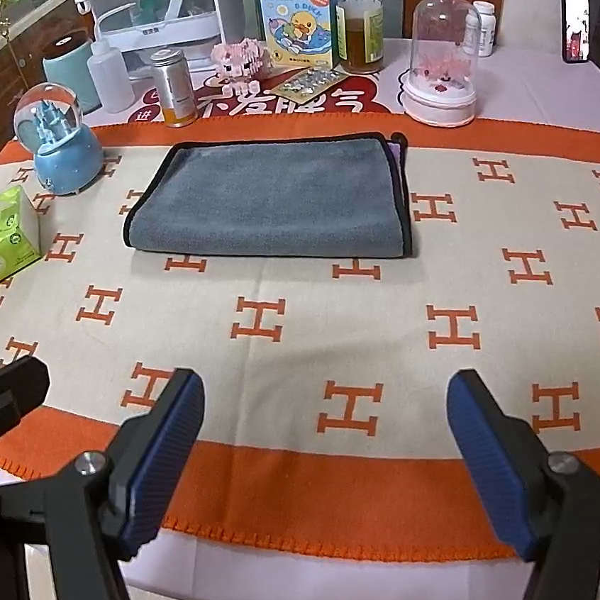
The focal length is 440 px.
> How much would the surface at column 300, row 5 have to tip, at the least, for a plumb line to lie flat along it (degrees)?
0
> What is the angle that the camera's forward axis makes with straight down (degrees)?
34
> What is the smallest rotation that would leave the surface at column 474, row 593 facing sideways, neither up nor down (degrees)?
90
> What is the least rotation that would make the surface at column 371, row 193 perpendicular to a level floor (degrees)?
87
